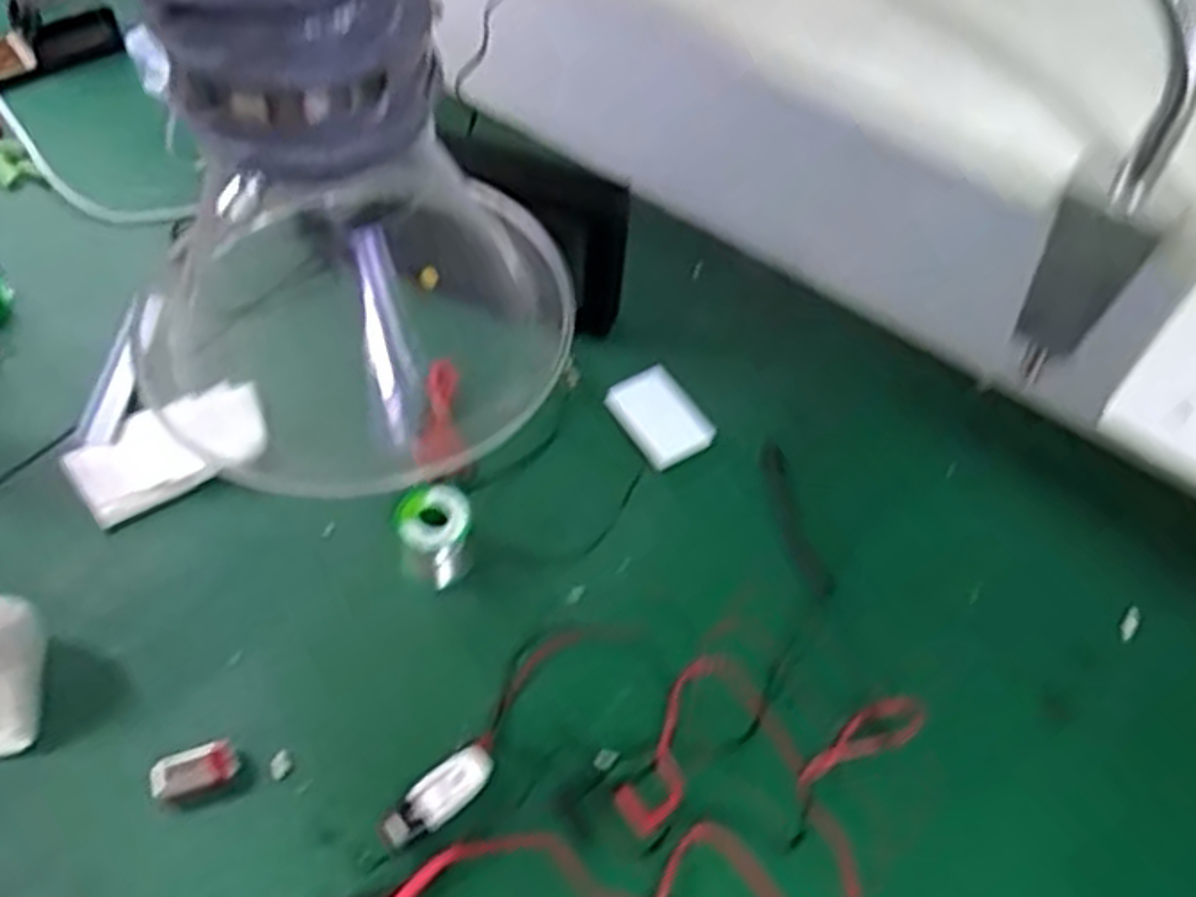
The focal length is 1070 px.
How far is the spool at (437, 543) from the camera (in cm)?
80.1
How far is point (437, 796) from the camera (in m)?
0.694
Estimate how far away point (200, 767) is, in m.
0.697
